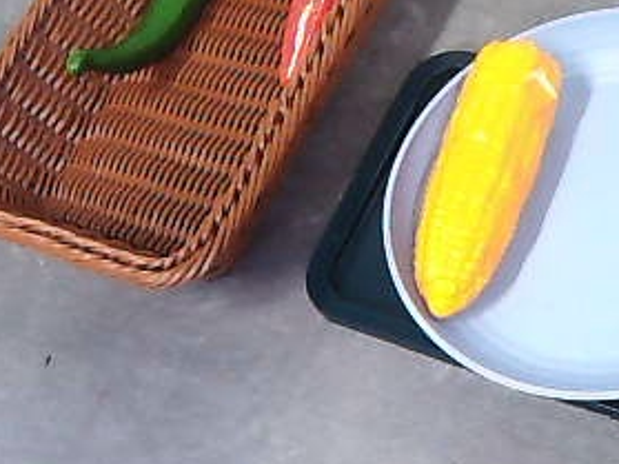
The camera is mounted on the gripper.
- How far do you reckon the yellow-orange corn located at (486, 172) is from the point at (427, 418) (centimeters)? Roughly is fine. Answer in JSON.
- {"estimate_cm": 11}
- Kindly provide the distance between the brown wicker basket located at (143, 136) and the point at (462, 329). I need it in centimeters. Roughly is fine. Answer in JSON.
- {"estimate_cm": 23}
- What depth does the camera see the yellow-orange corn located at (486, 172) at (centimeters)? Roughly is fine. Answer in JSON.
- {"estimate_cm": 44}
- Report the depth value at the brown wicker basket located at (143, 136). I need it in centimeters. Roughly is fine. Answer in JSON.
- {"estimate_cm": 57}
- Work out which of the point at (67, 178) and the point at (427, 418) is closer to the camera. Answer in JSON.
- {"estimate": "point at (427, 418)"}
- Would you say the point at (462, 329) or the point at (380, 163) is farther from the camera? Answer in JSON.
- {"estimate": "point at (380, 163)"}
- For the point at (65, 36) and the point at (542, 218), which is farther from the camera? Answer in JSON.
- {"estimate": "point at (65, 36)"}
- From this vantage point, how far off is the point at (276, 371) (centimeters)? Roughly is fine. Answer in JSON.
- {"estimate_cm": 48}
